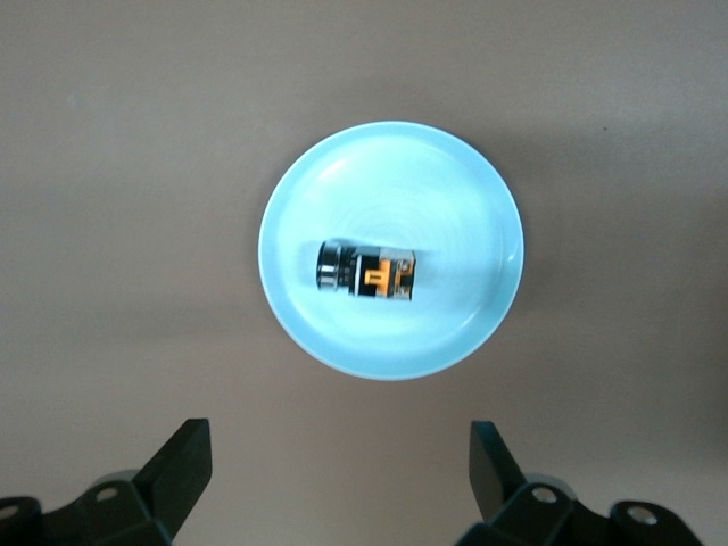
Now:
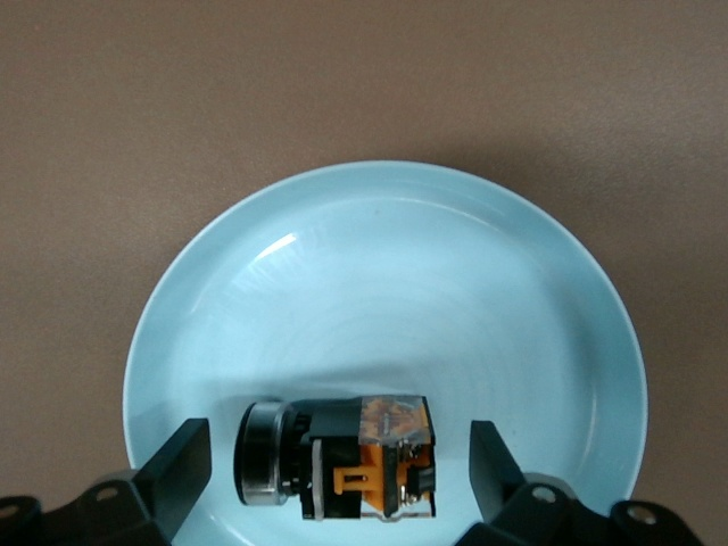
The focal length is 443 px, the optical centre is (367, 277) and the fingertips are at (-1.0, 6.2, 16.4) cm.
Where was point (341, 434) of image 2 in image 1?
[371, 255]
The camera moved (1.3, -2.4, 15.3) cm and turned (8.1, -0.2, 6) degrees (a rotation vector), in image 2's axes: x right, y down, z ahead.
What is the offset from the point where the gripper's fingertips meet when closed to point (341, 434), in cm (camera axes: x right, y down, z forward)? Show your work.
Match in image 1: (371, 255)
Lens distortion: small
With the camera's turn undone = (371, 255) rotated by (-8.1, 0.2, -6) degrees = (374, 317)
Disparity in y = 317 - 434 = -117 px
Pixels from centre = 317 - 277 = 40 px
Depth = (focal length * move down - pixels from centre * move ahead) / disparity = (443 * (-2.4) - 40 * 15.3) / (-117) = (-1063.2 - 612) / (-117) = -1675.2 / (-117) = 14.3 cm
Right of the camera = (x - centre x) * depth / focal length = (341 - 367) * 14.3 / 443 = -0.8 cm
Down from the camera = (y - centre y) * depth / focal length = (434 - 277) * 14.3 / 443 = 5.1 cm
From the fingertips = (right, down, depth) - fingertips = (-0.8, 5.1, 14.3) - (-1.0, 6.2, 16.4) = (0.2, -1.1, -2.1) cm
Would closing now pinch that exact spot? maybe
